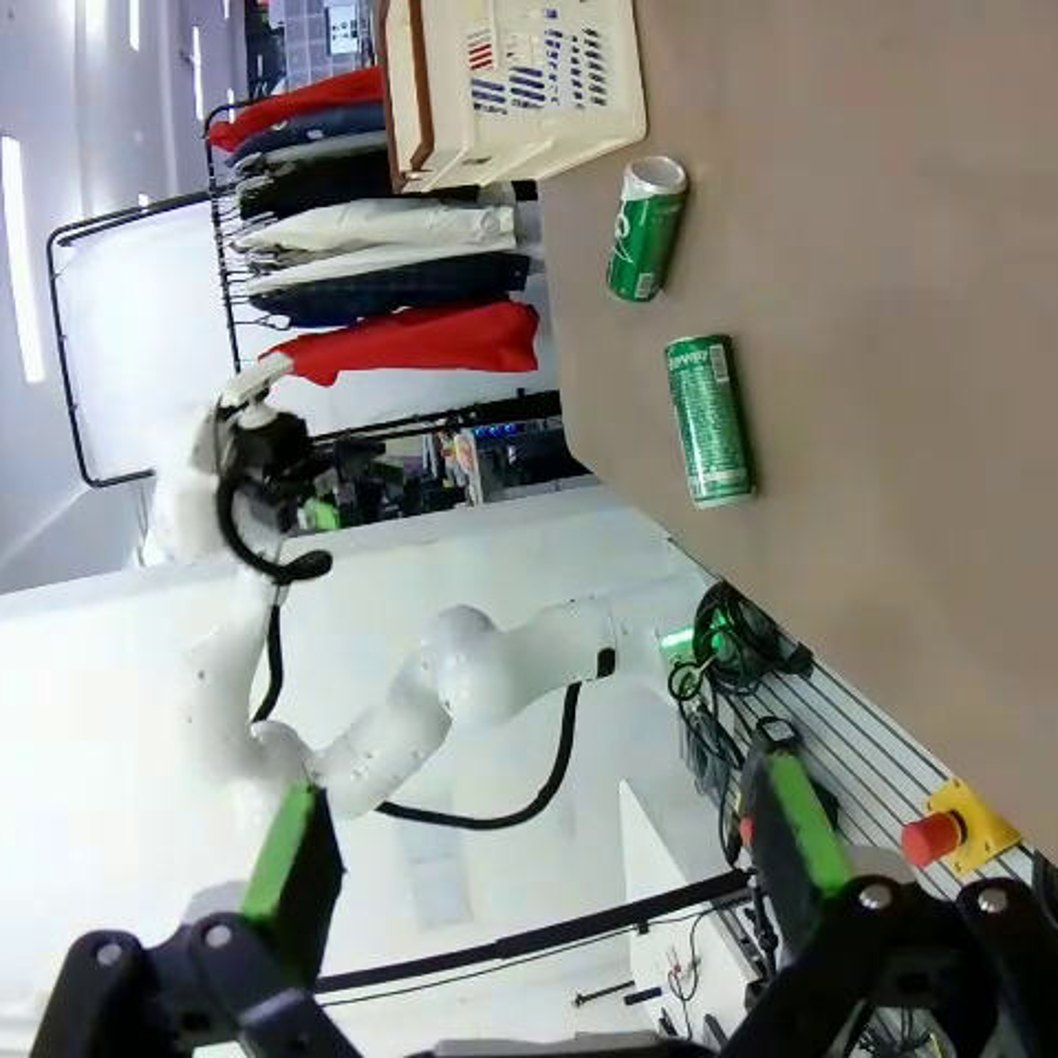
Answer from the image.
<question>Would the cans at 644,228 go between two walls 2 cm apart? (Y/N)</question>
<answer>N</answer>
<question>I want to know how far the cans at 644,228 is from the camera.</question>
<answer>roughly 63.1 cm</answer>
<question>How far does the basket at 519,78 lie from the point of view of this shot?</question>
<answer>roughly 61.5 cm</answer>
